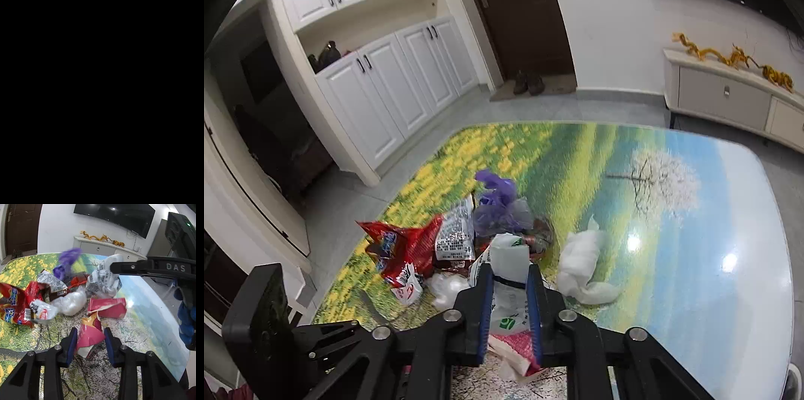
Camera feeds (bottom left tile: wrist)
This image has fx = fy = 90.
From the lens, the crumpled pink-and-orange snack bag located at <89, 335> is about 10.6 cm away.
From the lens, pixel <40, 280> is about 15.1 cm away.
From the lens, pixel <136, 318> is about 19.9 cm away.
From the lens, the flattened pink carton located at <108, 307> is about 15.4 cm away.
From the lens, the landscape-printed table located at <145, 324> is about 19.3 cm away.
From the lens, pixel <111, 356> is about 7.4 cm away.
